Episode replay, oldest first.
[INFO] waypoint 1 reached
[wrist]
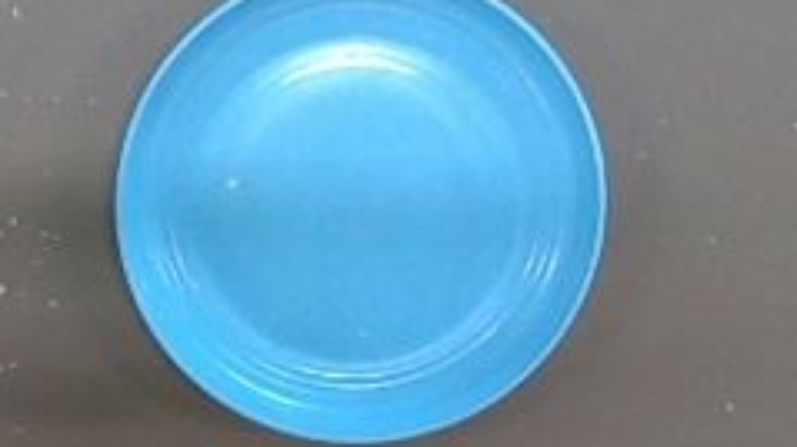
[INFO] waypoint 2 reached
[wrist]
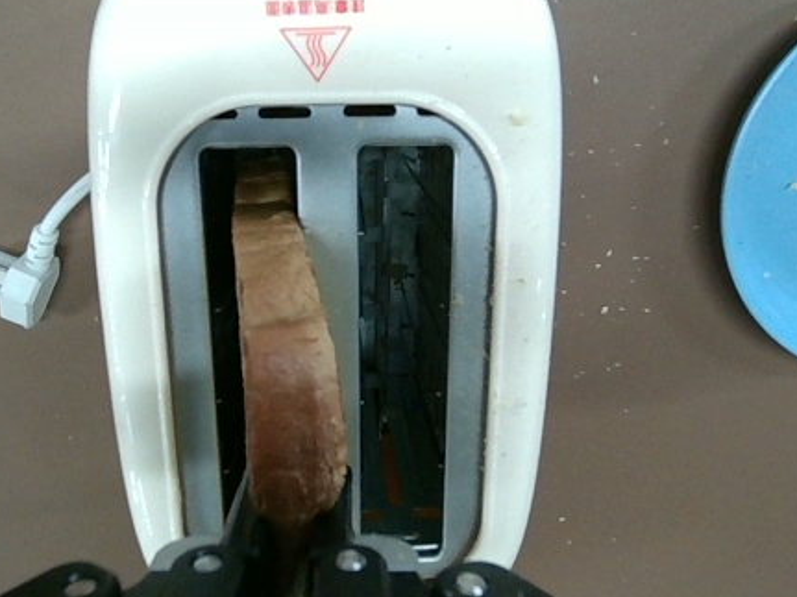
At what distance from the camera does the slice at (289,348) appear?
The slice at (289,348) appears at a camera distance of 133 millimeters.
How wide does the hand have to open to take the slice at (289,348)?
The slice at (289,348) is approximately 17 millimeters in width.
